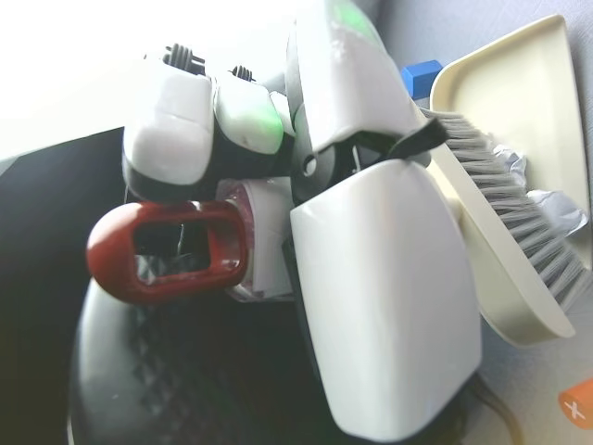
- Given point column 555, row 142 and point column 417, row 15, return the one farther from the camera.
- Point column 417, row 15
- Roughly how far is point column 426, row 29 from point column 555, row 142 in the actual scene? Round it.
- Approx. 7 inches
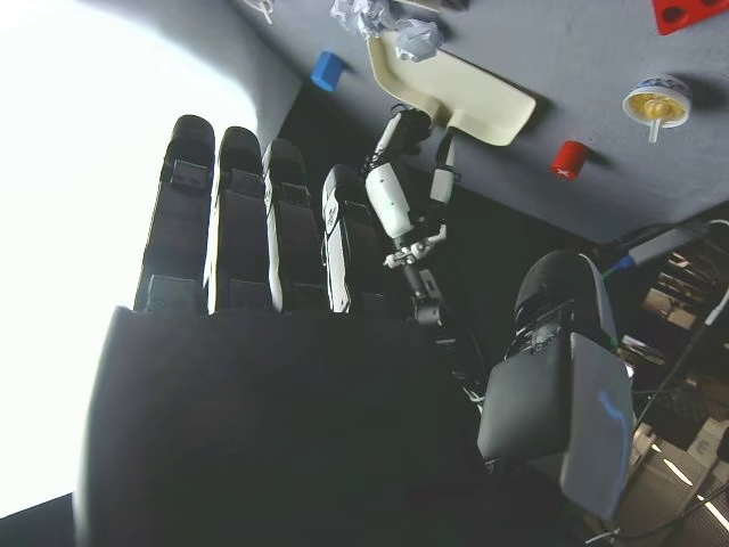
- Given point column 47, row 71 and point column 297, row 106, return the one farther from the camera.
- Point column 297, row 106
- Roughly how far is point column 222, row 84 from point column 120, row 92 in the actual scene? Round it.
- Approx. 5 inches
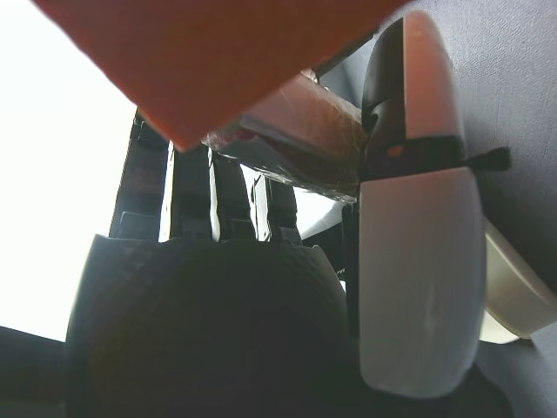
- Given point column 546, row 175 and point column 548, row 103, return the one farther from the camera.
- Point column 546, row 175
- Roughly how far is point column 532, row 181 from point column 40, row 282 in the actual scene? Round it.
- Approx. 25 inches
